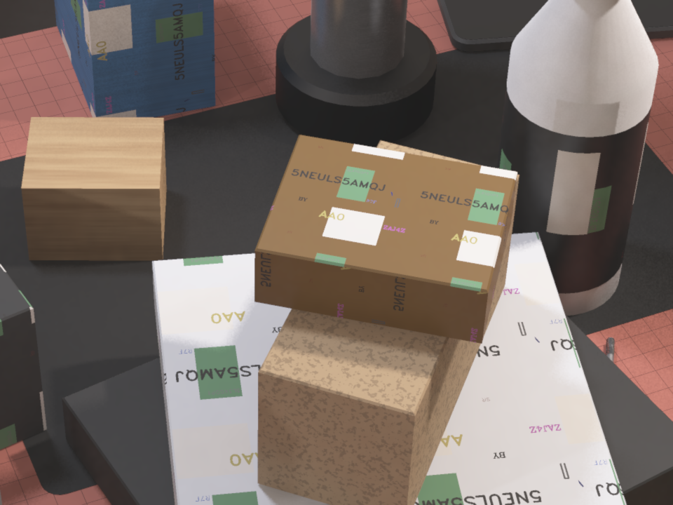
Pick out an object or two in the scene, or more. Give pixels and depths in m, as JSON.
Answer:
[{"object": "block", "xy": [94, 189], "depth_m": 0.886}]

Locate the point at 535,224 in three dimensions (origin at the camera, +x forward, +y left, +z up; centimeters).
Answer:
(86.5, -9.1, 1.3)

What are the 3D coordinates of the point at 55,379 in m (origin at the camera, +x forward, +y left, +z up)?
(0.860, 0.128, -0.057)

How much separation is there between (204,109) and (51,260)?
0.449 feet

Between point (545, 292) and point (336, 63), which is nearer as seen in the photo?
point (545, 292)

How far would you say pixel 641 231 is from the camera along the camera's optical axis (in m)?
0.945

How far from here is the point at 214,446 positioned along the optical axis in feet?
2.490

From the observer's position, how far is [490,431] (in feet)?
2.524

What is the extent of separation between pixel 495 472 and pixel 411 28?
32.6 centimetres

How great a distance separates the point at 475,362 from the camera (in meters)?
0.797

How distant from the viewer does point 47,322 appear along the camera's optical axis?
88.6cm

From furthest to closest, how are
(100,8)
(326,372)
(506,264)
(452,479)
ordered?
(100,8), (506,264), (452,479), (326,372)

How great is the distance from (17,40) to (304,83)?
179 millimetres

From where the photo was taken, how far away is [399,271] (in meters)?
0.700

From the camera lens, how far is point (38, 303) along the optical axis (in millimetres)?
895

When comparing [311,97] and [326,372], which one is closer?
[326,372]

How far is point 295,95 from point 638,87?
0.717 feet

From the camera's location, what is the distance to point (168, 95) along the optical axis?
99.1 cm
